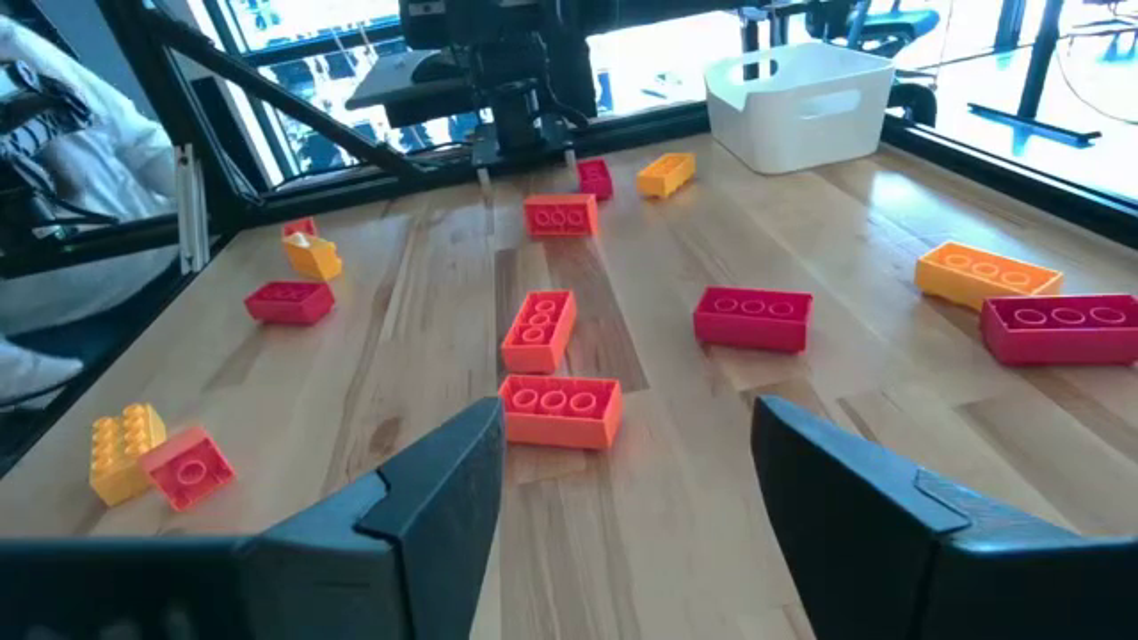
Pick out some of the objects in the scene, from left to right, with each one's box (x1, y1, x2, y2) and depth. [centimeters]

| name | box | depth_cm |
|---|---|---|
| orange toy brick | [89, 404, 165, 507] | 31.2 |
| red toy brick | [139, 425, 236, 512] | 30.5 |
| red toy brick | [245, 281, 334, 325] | 45.0 |
| orange toy brick | [283, 233, 341, 281] | 51.6 |
| orange toy brick | [500, 375, 622, 450] | 29.7 |
| orange toy brick | [501, 290, 576, 373] | 35.2 |
| orange toy brick | [523, 194, 597, 236] | 52.0 |
| red toy brick | [578, 158, 613, 201] | 59.0 |
| orange toy brick | [637, 153, 695, 197] | 55.3 |
| red toy brick | [693, 286, 813, 352] | 33.5 |
| white plastic bin | [704, 43, 894, 174] | 52.7 |
| orange toy brick | [914, 242, 1063, 311] | 33.5 |
| red toy brick | [980, 295, 1138, 366] | 27.9 |

